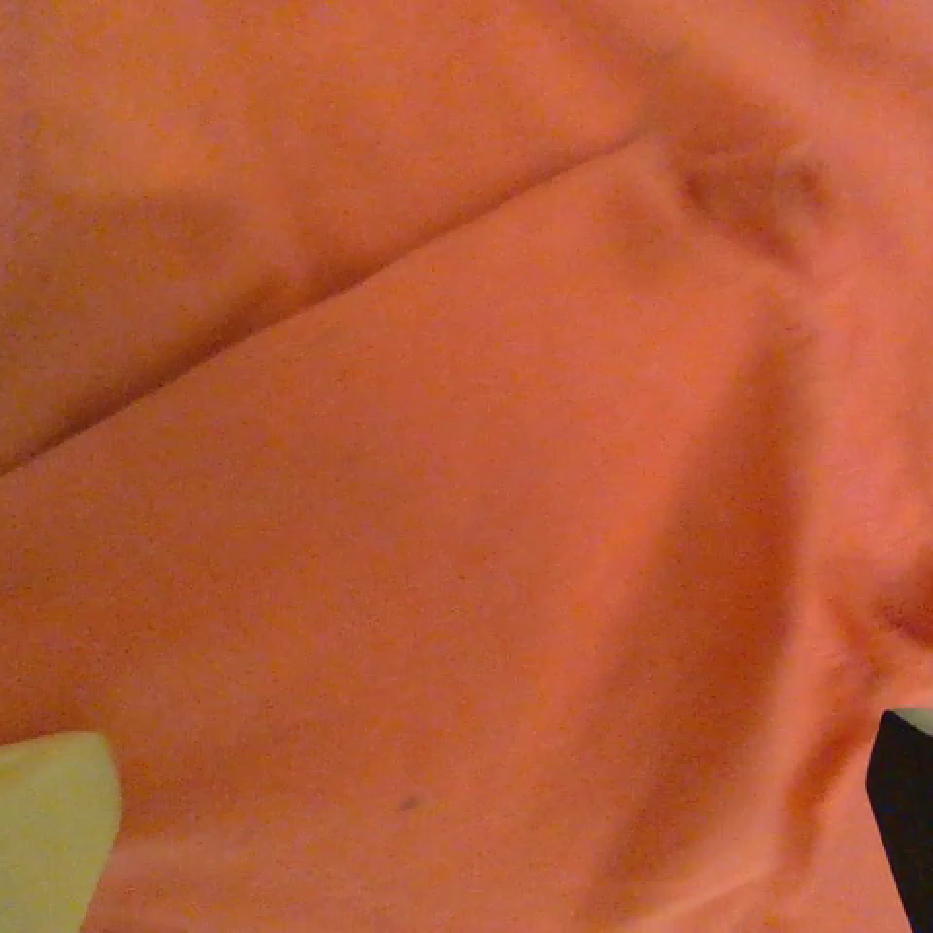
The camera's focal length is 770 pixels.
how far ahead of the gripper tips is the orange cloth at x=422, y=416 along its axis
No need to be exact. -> about 2 in
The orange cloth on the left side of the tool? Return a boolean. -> true
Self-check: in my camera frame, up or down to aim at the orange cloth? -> up
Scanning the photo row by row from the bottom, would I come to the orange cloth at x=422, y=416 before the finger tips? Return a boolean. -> false
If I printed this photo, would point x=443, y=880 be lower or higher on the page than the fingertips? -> lower
